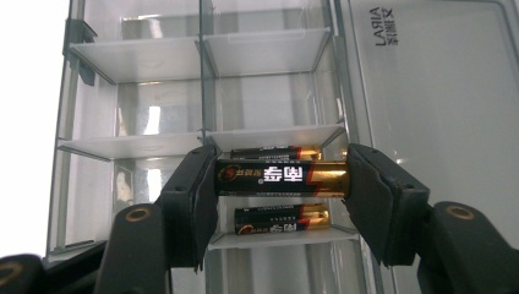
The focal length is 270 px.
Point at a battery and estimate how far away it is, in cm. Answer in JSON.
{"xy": [252, 178], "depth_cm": 8.2}
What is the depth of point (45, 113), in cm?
16.5
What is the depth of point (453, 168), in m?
0.156
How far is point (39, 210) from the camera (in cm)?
15.3
